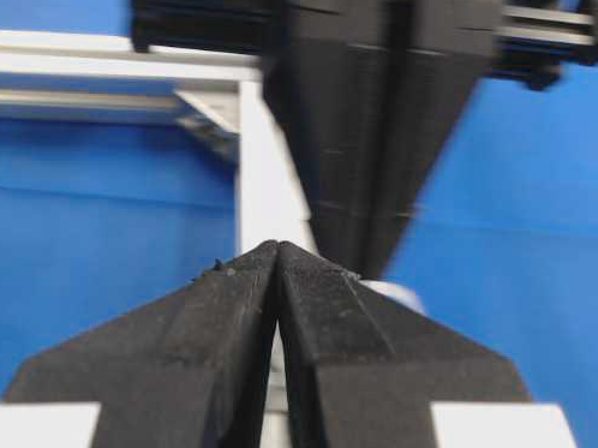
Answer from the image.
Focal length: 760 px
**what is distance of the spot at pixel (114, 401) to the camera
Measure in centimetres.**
6.8 centimetres

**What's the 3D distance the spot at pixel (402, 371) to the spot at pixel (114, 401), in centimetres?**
2.7 centimetres

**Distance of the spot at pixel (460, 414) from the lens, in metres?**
0.067 metres

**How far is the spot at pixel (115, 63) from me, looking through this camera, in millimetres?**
339 millimetres

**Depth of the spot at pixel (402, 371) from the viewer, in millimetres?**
73 millimetres

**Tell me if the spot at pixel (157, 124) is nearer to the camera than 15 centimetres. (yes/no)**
no

